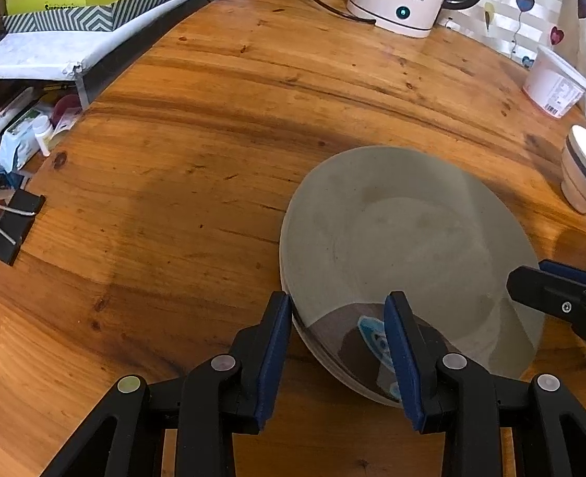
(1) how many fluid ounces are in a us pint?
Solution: there are 16 us fluid ounces in a us pint.
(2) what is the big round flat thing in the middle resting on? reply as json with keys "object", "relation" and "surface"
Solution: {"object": "plate", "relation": "on", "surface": "wooden table"}
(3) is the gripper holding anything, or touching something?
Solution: not clearly holding anything, its fingers are by the plate
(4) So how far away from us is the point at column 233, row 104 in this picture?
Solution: About 229 mm
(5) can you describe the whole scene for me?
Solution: a grey-green round plate sits on a brown wood surface, with black gripper fingers reaching in from the bottom and the right. some white containers are along the right side and part of a white object with a dark handle is at the top. on the left there's a cluttered area with assorted small items below the edge.
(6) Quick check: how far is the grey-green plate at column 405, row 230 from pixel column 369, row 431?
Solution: About 101 mm
